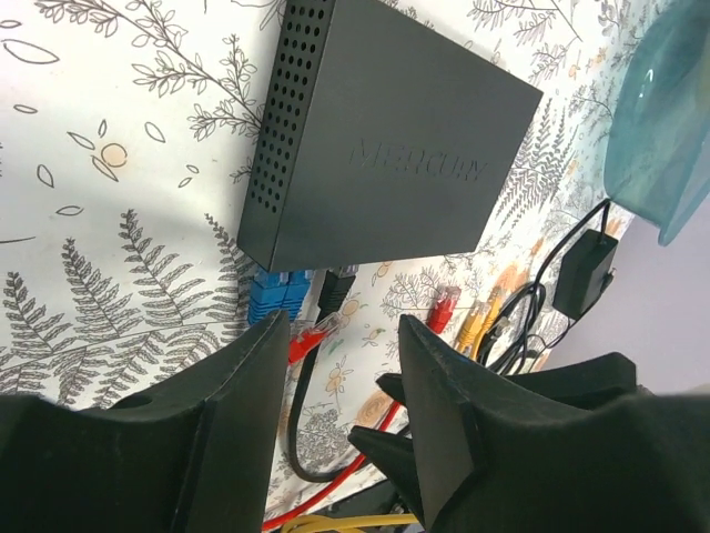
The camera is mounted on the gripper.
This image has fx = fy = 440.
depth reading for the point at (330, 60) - 138 millimeters
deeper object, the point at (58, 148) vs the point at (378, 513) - the point at (378, 513)
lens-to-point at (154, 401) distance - 73 millimeters
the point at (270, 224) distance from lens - 159 millimeters
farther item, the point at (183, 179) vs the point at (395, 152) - the point at (395, 152)
